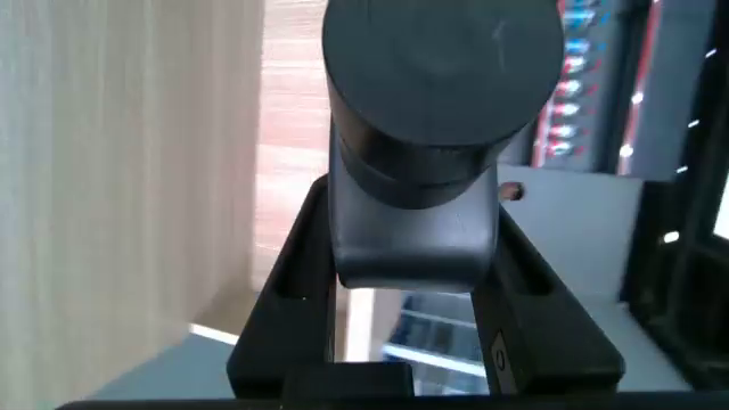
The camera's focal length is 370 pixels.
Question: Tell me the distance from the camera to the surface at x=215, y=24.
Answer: 0.479 m

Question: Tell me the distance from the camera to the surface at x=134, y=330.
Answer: 0.444 m

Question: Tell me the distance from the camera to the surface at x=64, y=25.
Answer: 0.321 m

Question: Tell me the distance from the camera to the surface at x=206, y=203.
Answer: 0.517 m

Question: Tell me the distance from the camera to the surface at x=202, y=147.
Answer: 0.492 m

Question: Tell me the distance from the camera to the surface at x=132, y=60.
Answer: 0.384 m

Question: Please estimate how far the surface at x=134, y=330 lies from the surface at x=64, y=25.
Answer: 0.331 m

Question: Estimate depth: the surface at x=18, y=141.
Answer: 0.304 m

